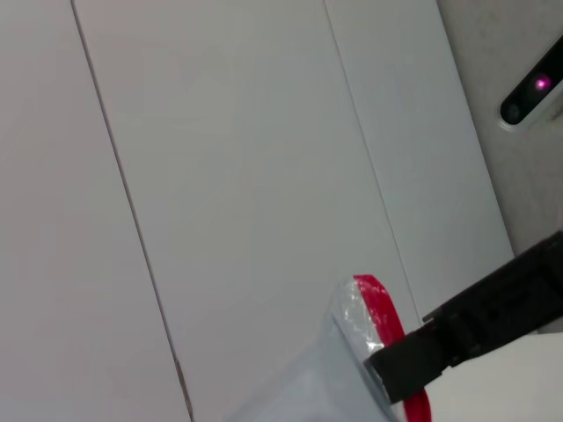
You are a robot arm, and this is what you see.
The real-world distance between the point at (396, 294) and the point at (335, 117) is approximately 219 millimeters.
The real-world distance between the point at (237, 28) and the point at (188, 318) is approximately 286 millimeters.
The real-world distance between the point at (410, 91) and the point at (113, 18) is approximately 421 millimeters.
